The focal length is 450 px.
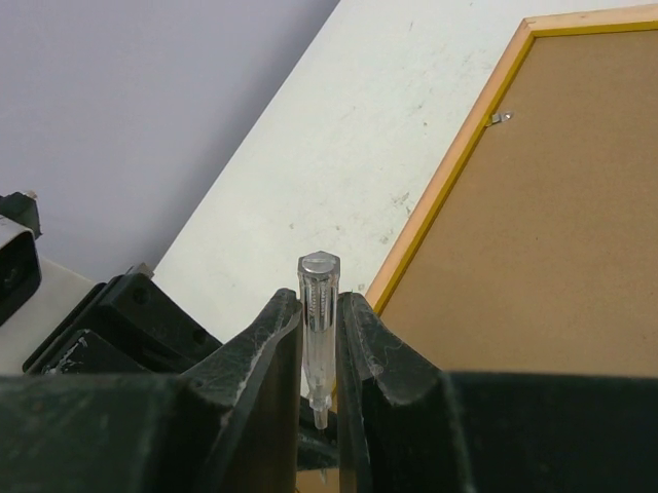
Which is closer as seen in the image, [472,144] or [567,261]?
[567,261]

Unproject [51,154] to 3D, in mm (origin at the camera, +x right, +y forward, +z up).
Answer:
(-362, 578, 121)

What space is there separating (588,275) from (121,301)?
0.831 ft

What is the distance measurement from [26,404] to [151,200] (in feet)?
2.260

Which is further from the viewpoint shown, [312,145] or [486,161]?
[312,145]

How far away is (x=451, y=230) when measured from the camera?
342 mm

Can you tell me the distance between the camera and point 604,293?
253 mm

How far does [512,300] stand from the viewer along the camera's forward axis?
28.7 centimetres

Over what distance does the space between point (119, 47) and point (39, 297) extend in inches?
19.58

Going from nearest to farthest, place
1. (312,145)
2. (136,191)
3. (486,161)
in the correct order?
(486,161)
(312,145)
(136,191)

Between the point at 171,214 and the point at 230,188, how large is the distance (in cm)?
13.1

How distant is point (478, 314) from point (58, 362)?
241mm

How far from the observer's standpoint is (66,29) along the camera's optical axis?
533 millimetres

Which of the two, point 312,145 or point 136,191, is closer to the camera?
point 312,145

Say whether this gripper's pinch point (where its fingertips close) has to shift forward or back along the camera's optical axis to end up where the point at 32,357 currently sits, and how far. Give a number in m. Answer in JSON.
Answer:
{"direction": "forward", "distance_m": 0.026}

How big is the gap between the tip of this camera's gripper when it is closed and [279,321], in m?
0.040

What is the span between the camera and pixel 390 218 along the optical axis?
1.318 ft

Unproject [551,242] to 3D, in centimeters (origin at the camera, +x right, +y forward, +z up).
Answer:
(14.3, 28.6, 0.2)

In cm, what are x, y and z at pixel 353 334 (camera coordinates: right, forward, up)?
(0.6, 10.2, -2.0)

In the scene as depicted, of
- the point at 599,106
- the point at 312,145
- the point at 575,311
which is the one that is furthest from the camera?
the point at 312,145

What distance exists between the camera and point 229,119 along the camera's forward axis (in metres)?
0.681

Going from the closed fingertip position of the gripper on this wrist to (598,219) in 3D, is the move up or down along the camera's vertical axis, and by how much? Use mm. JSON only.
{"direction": "up", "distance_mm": 35}

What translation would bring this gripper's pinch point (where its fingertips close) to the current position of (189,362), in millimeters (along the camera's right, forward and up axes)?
(-58, 46, -33)

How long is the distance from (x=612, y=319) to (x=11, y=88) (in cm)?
65.1

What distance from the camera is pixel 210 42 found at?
622mm

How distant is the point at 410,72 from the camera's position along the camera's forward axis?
47.3 centimetres

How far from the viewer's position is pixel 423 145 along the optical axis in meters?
0.413
